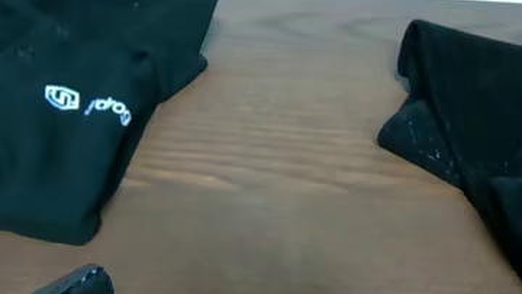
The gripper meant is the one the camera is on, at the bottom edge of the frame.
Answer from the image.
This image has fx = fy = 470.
**For the next grasp on the black fabric garment @ (13, 90), shift left or shift right?
1: left
2: right**
1

**What forward distance along the tool axis separates the fingertips from the black fabric garment @ (13, 90)?
1: 492 mm
2: 229 mm
3: 107 mm
4: 1055 mm**
2

